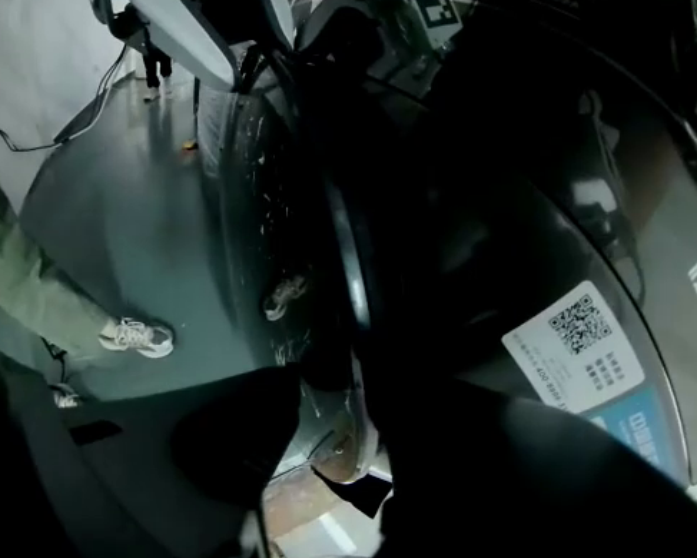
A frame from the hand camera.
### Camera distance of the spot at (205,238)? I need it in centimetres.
70.2 cm

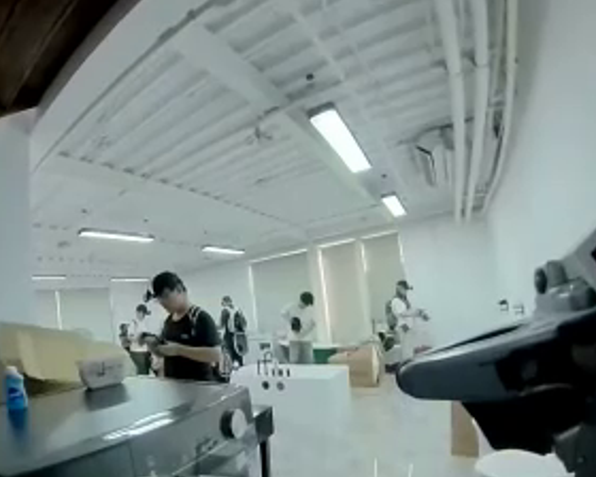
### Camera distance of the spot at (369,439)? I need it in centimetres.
279.5 cm

